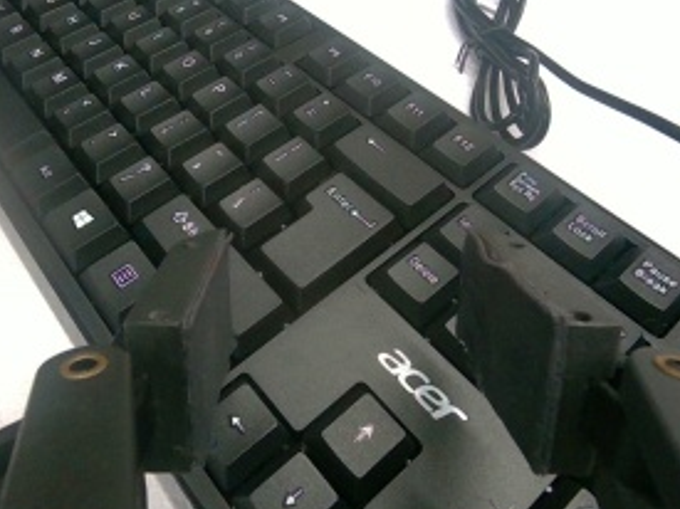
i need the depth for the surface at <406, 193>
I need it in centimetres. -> The surface at <406, 193> sits about 14.8 cm away.
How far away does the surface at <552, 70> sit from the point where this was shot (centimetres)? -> About 17.7 cm.
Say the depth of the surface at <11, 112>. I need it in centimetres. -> Roughly 16.6 cm.
